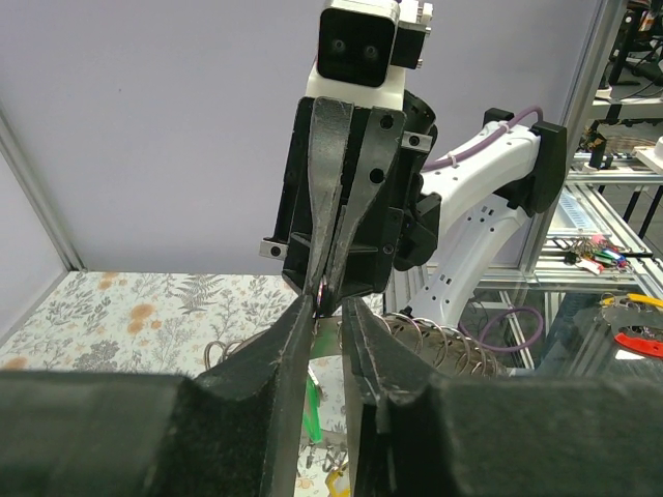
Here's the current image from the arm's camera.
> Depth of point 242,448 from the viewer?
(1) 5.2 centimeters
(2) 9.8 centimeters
(1)
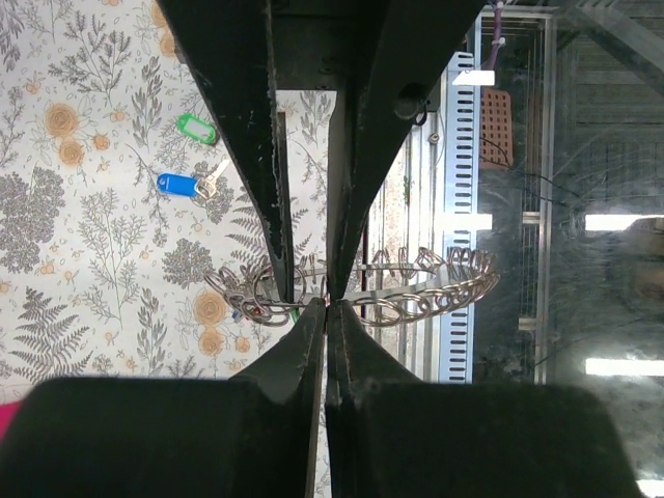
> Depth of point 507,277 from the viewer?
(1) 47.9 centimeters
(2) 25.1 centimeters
(1)
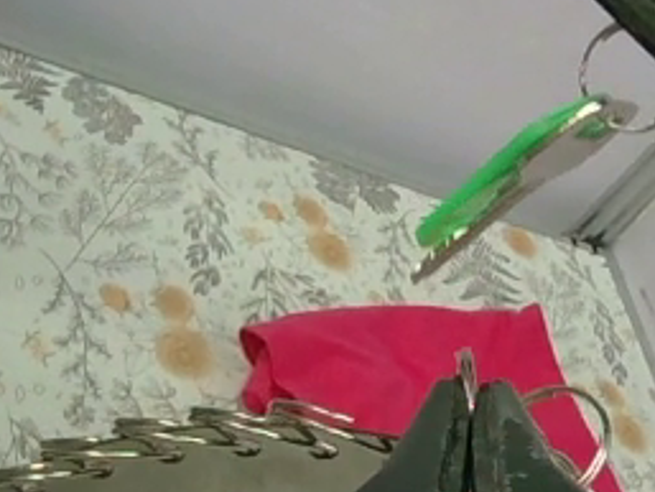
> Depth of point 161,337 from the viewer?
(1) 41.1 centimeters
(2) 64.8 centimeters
(2)
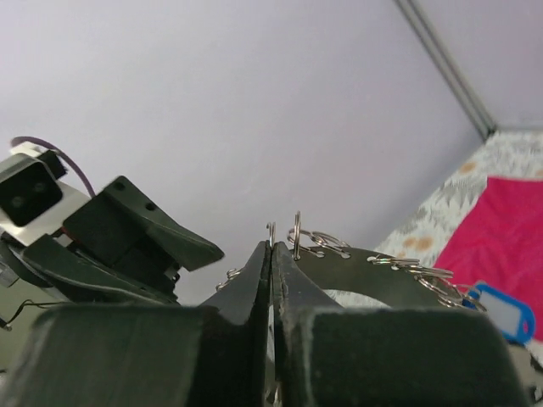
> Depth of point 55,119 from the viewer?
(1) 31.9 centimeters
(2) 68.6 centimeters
(2)
